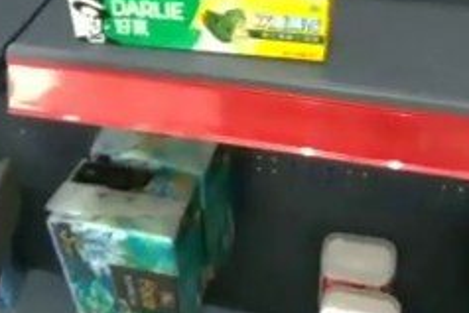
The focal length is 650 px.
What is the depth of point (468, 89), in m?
0.411
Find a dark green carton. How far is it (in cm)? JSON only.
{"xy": [134, 247], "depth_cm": 61.3}
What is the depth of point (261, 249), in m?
0.814
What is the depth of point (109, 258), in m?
0.633
